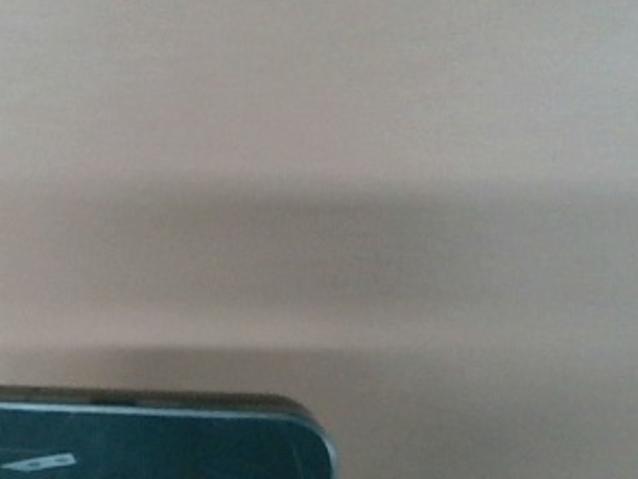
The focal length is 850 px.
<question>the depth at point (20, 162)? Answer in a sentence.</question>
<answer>From the viewpoint of this photo, point (20, 162) is 20.3 centimetres away.</answer>
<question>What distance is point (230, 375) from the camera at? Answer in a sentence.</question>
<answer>Relative to the camera, point (230, 375) sits at a depth of 22.2 centimetres.</answer>
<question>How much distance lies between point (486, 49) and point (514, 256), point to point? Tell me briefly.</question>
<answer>Straight-line distance, point (486, 49) to point (514, 256): 5.5 centimetres.</answer>
